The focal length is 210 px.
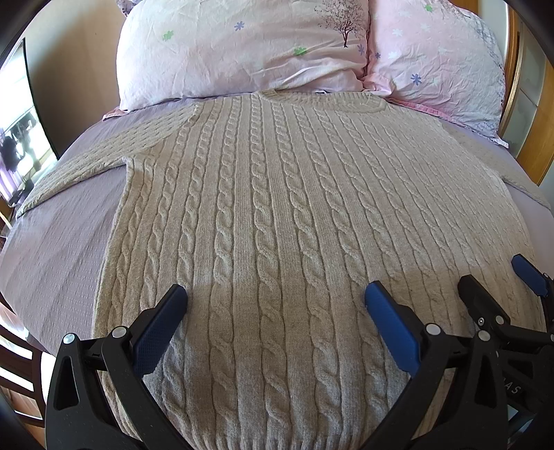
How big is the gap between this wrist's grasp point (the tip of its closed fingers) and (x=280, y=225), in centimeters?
3.7

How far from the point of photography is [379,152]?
193 mm

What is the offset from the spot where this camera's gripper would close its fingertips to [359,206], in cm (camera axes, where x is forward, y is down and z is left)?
(1.5, -5.0, -6.0)

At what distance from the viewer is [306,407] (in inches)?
2.76

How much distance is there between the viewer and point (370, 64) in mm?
308

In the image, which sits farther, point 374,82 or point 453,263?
point 374,82

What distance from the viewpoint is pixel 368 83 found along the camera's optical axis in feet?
1.040

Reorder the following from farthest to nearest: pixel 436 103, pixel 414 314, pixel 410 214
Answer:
1. pixel 436 103
2. pixel 410 214
3. pixel 414 314

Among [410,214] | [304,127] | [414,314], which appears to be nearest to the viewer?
[414,314]

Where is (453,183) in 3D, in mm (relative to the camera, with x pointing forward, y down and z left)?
(170, -49, -195)

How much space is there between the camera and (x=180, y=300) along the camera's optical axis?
3.76 inches

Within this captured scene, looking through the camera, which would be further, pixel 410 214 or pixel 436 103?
pixel 436 103

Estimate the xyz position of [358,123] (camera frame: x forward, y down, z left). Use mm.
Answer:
(236, -134, -106)

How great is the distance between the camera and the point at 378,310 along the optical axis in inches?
3.44

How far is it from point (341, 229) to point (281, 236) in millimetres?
39

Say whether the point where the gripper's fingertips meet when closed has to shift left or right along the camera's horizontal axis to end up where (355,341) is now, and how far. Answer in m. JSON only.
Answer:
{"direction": "right", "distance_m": 0.039}

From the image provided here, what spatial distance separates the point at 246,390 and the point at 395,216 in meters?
0.145

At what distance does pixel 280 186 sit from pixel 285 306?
0.090 meters

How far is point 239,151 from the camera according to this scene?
191mm

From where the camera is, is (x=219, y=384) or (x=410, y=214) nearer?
(x=219, y=384)

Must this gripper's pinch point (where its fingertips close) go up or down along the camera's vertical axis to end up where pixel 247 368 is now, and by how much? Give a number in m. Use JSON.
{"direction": "down", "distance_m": 0.030}

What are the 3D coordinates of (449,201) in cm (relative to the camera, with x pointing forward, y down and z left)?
(15.2, -2.5, -16.5)

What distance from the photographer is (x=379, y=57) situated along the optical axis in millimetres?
290

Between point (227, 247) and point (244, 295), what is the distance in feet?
0.109

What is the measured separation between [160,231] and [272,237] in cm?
7.7

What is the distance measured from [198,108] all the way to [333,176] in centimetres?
22.9

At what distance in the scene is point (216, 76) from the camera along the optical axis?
0.286 metres
